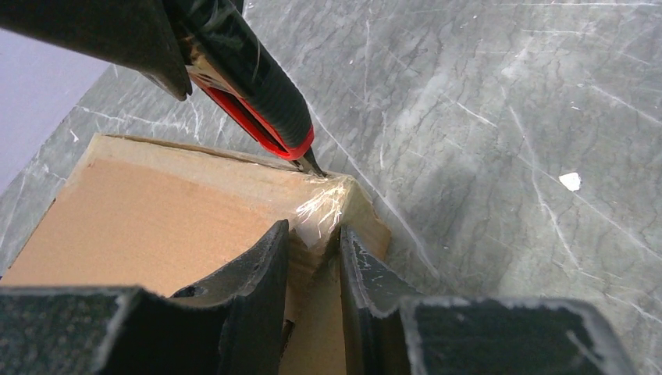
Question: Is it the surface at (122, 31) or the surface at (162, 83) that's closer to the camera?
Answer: the surface at (122, 31)

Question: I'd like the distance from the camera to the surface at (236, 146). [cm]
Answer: 29.7 centimeters

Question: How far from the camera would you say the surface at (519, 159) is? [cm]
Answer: 18.2 centimeters

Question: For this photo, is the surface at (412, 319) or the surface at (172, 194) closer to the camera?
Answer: the surface at (412, 319)

